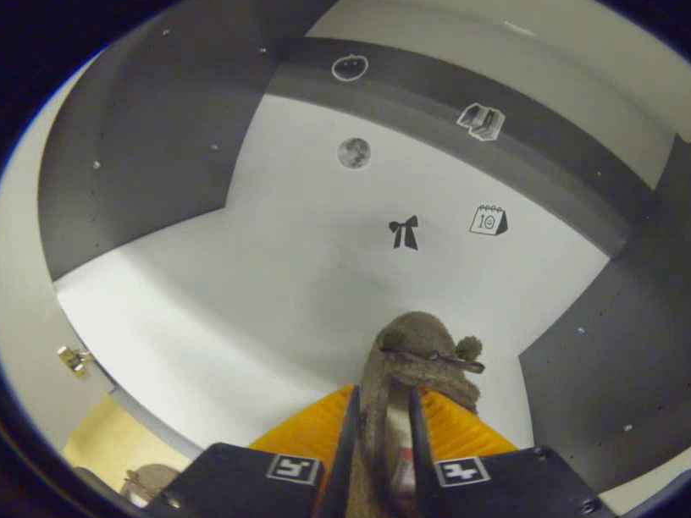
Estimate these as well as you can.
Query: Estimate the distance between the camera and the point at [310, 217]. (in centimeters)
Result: 33.6 centimeters
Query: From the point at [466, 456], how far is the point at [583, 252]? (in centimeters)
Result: 29.1 centimeters
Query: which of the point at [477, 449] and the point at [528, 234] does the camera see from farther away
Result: the point at [528, 234]
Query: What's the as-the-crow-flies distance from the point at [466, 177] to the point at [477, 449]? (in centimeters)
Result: 26.9 centimeters
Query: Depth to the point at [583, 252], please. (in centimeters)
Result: 21.9 centimeters
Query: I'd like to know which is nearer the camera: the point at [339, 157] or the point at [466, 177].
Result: the point at [466, 177]
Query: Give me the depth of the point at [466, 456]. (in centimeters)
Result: 6.1 centimeters
